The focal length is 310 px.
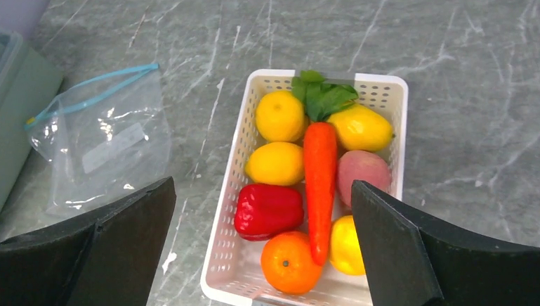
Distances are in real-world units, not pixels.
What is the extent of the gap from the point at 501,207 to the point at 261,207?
0.304 metres

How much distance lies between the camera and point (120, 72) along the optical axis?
0.589 m

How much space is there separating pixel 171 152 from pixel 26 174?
297 mm

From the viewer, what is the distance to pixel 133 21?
63.0 centimetres

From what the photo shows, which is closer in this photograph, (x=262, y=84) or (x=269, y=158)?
(x=269, y=158)

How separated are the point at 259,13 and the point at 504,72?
409 millimetres

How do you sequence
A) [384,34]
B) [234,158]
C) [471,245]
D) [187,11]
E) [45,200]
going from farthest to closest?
1. [187,11]
2. [45,200]
3. [384,34]
4. [234,158]
5. [471,245]

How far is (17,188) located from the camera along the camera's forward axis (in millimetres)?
564

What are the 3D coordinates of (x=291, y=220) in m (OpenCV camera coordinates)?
(0.027, 0.083, 0.380)

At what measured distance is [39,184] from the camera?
0.555 m

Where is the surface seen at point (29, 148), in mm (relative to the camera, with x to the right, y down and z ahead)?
(-451, -9, 572)

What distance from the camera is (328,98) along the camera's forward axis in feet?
1.334

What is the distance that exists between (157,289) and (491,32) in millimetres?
632

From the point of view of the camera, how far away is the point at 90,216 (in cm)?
9.6

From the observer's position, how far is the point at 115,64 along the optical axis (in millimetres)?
603

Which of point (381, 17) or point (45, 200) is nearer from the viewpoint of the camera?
point (381, 17)

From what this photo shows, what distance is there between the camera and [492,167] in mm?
396
